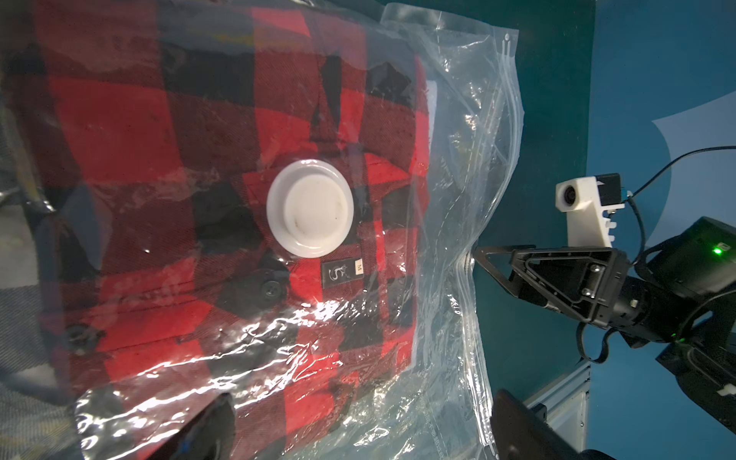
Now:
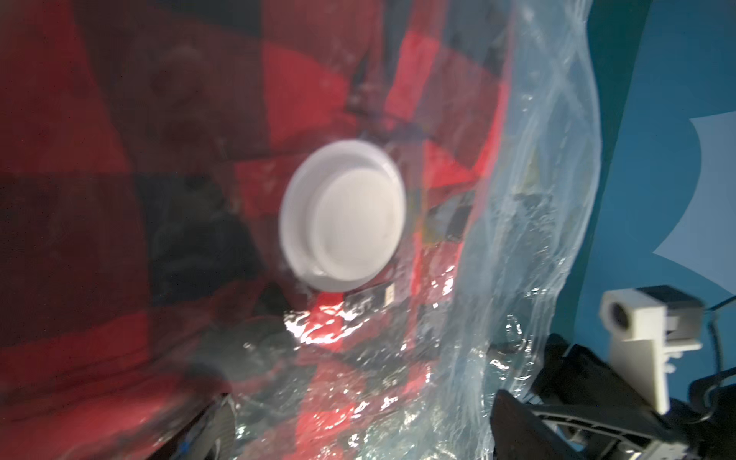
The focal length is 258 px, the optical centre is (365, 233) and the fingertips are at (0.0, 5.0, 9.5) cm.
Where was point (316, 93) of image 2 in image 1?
[289, 132]
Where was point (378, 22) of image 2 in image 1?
[322, 88]
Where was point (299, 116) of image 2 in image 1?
[279, 146]
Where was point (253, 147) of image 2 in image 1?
[252, 165]
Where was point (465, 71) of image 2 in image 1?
[388, 109]
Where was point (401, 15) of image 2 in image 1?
[336, 82]
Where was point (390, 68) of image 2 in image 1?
[335, 112]
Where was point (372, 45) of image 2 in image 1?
[320, 101]
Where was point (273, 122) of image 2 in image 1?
[263, 151]
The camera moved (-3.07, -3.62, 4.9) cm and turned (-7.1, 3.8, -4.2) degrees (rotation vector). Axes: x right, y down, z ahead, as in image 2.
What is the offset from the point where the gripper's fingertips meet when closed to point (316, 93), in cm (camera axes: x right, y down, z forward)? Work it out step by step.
Match in image 1: (289, 132)
Lens distortion: small
Corrected for the turn = (289, 132) rotated by (7.1, -3.8, 4.2) degrees = (274, 84)
Parallax in x = 274 - 316 = -42 px
Pixels from centre = 274 - 365 = -91 px
Depth = (focal length * move right - pixels from centre * move ahead) / parallax = (258 * (-3.07) - (-91) * 4.9) / (-42) = (-792.06 - (-445.9)) / (-42) = -346.16 / (-42) = 8.2 cm
Right of the camera: about -1.5 cm
Down from the camera: about -4.2 cm
Offset = (right, down, depth) - fingertips = (-1.5, -4.2, 8.2) - (0.0, 5.0, 9.5) = (-1.5, -9.2, -1.3) cm
Is that point where the fingertips would close? no
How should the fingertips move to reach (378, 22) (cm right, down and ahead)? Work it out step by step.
Match in image 1: (322, 88)
Lens distortion: small
Corrected for the turn = (322, 88) rotated by (7.1, -3.8, 4.2) degrees = (313, 36)
Parallax in x = 313 - 378 = -65 px
Pixels from centre = 313 - 365 = -52 px
Depth = (focal length * move right - pixels from centre * move ahead) / parallax = (258 * (-3.07) - (-52) * 4.9) / (-65) = (-792.06 - (-254.8)) / (-65) = -537.26 / (-65) = 8.3 cm
Right of the camera: about 0.4 cm
Down from the camera: about -6.3 cm
Offset = (right, down, depth) - fingertips = (0.4, -6.3, 8.3) - (0.0, 5.0, 9.5) = (0.4, -11.3, -1.2) cm
Is that point where the fingertips would close? no
